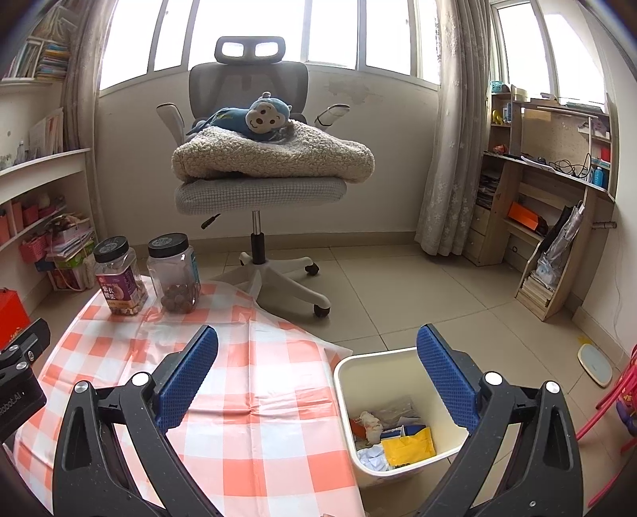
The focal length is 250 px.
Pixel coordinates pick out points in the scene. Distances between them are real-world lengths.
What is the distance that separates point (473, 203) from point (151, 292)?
5.296 feet

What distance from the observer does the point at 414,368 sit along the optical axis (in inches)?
16.81

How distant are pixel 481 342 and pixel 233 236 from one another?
135.4 cm

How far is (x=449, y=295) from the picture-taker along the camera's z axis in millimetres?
1059

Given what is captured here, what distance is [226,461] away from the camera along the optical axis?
8.65 inches

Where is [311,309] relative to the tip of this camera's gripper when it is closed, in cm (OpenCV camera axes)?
(-2.8, 15.6, 82.2)

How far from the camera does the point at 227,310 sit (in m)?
0.50

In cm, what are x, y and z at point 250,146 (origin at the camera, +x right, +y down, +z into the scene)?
(-16.4, -27.3, 53.0)

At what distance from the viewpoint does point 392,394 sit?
455mm

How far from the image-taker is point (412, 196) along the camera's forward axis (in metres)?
1.47

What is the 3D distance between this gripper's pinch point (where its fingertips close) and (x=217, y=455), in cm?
27.6

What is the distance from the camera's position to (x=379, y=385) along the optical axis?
0.44 m

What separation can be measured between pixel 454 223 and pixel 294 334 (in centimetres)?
121.7

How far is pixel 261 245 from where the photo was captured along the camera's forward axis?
897 mm

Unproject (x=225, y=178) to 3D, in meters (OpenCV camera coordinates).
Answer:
(-0.238, -0.208, 0.569)

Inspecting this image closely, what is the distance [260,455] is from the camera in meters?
0.24

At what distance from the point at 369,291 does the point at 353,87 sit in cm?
110.9

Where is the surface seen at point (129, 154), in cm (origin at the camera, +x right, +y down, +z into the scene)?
(-106.3, -59.1, 97.8)

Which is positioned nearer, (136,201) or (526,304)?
(526,304)

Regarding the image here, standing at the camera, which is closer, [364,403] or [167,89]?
[364,403]

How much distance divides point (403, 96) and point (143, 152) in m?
1.54

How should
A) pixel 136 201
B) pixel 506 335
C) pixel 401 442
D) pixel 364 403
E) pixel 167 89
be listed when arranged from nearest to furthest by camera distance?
pixel 401 442
pixel 364 403
pixel 506 335
pixel 167 89
pixel 136 201

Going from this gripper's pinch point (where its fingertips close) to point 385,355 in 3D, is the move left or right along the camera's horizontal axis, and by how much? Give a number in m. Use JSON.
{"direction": "right", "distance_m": 0.121}

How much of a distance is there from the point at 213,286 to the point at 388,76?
1436 millimetres

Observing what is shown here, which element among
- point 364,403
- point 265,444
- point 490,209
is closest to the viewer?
point 265,444

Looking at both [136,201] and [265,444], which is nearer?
[265,444]

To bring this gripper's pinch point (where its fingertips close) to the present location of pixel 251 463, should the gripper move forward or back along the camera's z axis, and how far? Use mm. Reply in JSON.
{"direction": "forward", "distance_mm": 95}
